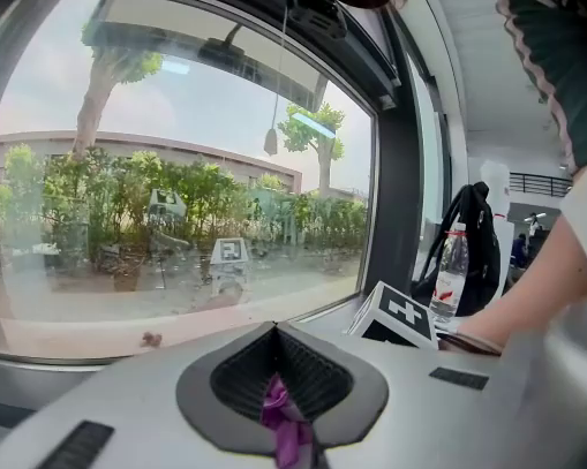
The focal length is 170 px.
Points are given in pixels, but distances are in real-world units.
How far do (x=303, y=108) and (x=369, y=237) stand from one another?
1.232 feet

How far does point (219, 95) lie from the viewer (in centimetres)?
20.2

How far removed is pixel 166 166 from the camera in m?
0.18

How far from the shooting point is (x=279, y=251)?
31.0cm

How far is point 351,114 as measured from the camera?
16.16 inches

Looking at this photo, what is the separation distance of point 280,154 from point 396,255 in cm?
38.4

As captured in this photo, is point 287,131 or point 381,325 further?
point 287,131

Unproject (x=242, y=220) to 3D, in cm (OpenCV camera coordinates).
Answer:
(-7.7, -2.1, 25.7)

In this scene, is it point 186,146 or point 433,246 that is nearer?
point 186,146

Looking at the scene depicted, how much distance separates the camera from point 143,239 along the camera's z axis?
169 mm

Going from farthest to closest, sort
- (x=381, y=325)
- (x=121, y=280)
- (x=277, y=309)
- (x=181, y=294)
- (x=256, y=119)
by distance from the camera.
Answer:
(x=277, y=309) → (x=256, y=119) → (x=181, y=294) → (x=121, y=280) → (x=381, y=325)

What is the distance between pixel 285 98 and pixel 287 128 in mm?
61

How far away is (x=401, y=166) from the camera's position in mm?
425

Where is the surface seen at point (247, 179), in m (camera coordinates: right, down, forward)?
(-0.070, -0.086, 0.254)

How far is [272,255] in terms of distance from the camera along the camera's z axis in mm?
300

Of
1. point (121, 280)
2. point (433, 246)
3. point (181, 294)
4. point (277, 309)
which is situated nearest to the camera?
point (121, 280)

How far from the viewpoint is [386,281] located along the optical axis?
45.1 centimetres

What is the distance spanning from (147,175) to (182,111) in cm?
10.0

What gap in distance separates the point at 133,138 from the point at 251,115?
0.577 ft

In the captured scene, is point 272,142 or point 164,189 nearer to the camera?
point 164,189

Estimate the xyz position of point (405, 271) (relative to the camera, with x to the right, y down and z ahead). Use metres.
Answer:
(0.294, 0.095, 0.418)

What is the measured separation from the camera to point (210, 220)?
0.736 ft

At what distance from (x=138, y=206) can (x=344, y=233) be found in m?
0.41
